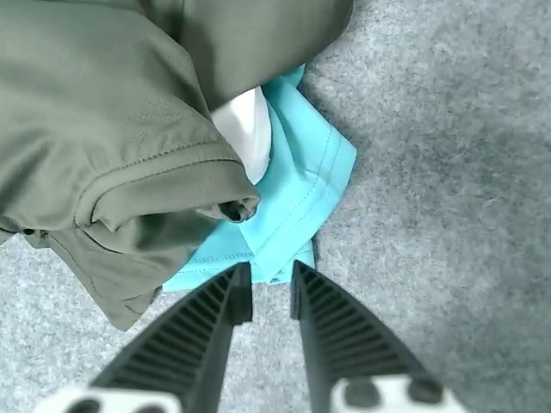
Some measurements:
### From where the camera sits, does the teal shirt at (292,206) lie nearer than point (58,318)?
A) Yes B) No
A

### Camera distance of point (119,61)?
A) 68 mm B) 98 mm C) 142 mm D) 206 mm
C

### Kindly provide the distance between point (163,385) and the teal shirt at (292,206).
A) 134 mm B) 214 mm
A

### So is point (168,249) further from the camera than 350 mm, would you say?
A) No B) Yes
A

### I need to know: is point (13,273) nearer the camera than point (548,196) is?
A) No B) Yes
A

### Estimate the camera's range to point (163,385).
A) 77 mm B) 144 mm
A

